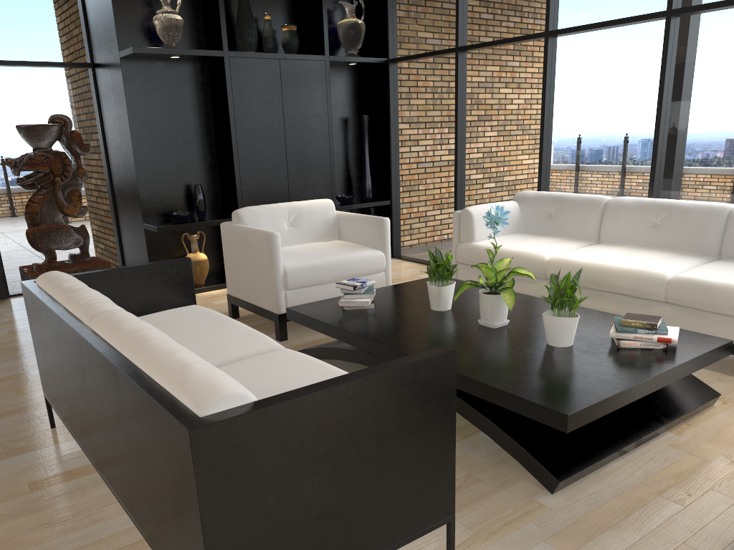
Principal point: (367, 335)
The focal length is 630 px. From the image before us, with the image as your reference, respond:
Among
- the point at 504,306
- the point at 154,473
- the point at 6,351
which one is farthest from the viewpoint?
the point at 6,351

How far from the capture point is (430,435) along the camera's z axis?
72.5 inches

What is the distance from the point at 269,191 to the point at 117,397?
4.41 m

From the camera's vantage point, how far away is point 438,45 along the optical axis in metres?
5.92

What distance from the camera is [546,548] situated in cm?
212

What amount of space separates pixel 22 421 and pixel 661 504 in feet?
9.83

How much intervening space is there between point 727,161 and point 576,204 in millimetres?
986

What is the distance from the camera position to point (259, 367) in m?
2.41

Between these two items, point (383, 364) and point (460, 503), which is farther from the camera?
point (460, 503)

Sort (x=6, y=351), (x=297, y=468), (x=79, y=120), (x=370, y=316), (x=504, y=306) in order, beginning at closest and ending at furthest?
1. (x=297, y=468)
2. (x=504, y=306)
3. (x=370, y=316)
4. (x=6, y=351)
5. (x=79, y=120)

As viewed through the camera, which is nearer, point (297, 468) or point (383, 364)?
point (297, 468)

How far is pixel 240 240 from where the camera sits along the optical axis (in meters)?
4.50

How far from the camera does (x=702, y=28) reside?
13.4 ft

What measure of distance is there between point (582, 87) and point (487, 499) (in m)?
3.70

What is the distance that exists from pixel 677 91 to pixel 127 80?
4.28 metres

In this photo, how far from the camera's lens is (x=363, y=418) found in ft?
5.47

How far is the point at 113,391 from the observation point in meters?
1.87

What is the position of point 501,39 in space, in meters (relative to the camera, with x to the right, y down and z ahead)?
(1.13, -2.51, 5.34)

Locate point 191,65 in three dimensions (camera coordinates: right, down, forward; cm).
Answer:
(-156, -240, 562)

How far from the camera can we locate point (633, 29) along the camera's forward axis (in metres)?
4.44

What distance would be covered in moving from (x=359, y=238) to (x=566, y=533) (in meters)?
3.17

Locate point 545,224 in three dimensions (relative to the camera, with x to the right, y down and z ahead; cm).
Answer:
(139, -87, 492)

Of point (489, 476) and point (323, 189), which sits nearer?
point (489, 476)
